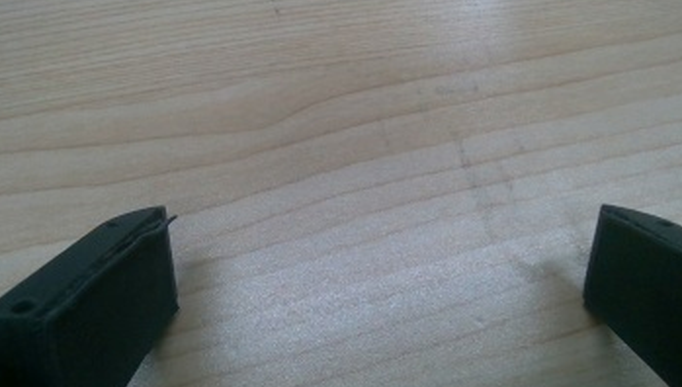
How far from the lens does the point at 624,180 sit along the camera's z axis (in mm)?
119

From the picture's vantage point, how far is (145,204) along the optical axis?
11.5cm

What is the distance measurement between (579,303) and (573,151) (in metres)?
0.044

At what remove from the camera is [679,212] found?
115mm

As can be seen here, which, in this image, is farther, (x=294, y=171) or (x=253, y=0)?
(x=253, y=0)

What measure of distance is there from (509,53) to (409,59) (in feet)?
0.108

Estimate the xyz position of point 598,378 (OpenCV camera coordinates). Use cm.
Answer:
(5.9, 4.3, 9.7)

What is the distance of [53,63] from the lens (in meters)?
0.134

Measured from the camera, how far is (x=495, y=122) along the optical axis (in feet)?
0.416

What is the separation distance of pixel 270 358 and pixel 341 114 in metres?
0.071

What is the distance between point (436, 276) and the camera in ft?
0.352

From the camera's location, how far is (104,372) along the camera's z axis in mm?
64

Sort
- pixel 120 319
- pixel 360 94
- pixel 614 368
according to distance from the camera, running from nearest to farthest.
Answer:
pixel 120 319 → pixel 614 368 → pixel 360 94

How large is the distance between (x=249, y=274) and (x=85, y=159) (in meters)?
0.060

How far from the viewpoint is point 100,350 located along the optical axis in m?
0.063

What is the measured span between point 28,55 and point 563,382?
180 mm

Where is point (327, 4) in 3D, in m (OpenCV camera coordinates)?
(-0.005, -0.065, 0.147)

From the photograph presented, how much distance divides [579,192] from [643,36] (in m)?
0.067

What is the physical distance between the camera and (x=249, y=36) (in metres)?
0.140

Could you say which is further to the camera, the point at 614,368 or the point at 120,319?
the point at 614,368

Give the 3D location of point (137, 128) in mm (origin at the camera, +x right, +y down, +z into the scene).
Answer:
(-60, -19, 124)

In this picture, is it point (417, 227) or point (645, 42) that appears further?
point (645, 42)

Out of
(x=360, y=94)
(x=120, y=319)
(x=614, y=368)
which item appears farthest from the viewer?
(x=360, y=94)
